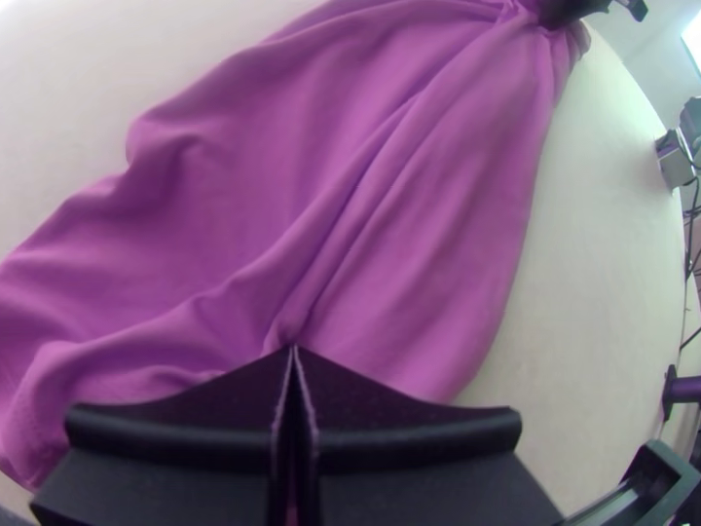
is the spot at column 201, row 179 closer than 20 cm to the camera Yep
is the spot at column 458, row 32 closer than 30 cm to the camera Yep
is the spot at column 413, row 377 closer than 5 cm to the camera Nope
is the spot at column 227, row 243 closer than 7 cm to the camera Nope
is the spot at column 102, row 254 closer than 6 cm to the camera Nope
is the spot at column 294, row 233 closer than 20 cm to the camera Yep
